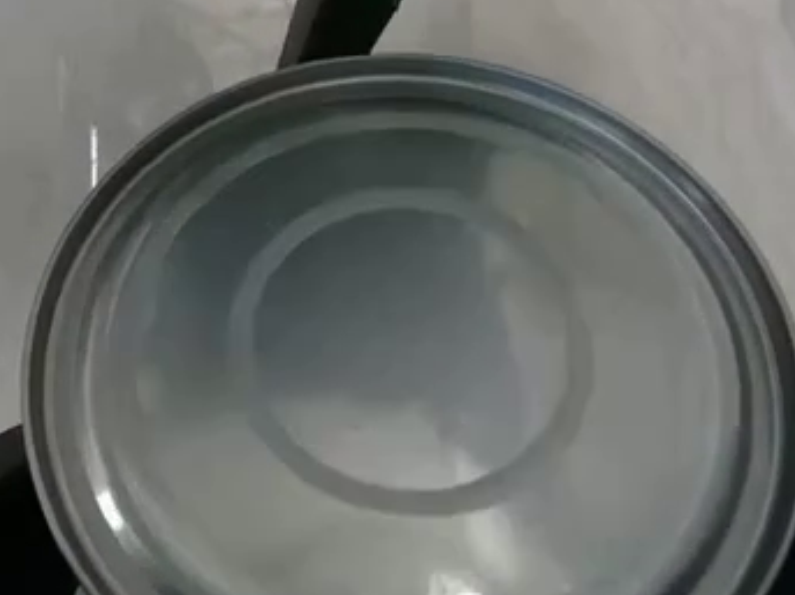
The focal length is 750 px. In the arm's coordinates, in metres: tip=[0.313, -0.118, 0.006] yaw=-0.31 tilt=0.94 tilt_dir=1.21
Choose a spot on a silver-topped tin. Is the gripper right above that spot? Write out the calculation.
Silver-topped tin: at (418, 403)
Going straight down, the gripper lands at: (398, 427)
Gap right in the image ~ -0.003 m
Gap up in the image ~ -0.010 m (as if seen from straight overhead; perspective puts the point's pixel above the landing spot)
Image right, in the arm's axes = (cos(yaw), sin(yaw)) = (cos(-0.31), sin(-0.31)) = (0.952, -0.305)
Image up, in the arm's axes = (-sin(yaw), cos(yaw)) = (0.305, 0.952)
Move = gap right * image right + gap up * image up = -0.003 * (0.952, -0.305) + (-0.010) * (0.305, 0.952) = (-0.006, -0.009) m
Target = tip + move = (0.313, -0.118) + (-0.006, -0.009) = (0.307, -0.127) m
Distance to move = sqrt((-0.006)**2 + (-0.009)**2) = 0.011 m
Lined up (within 0.02 m)? 0.011 < 0.02, so yes
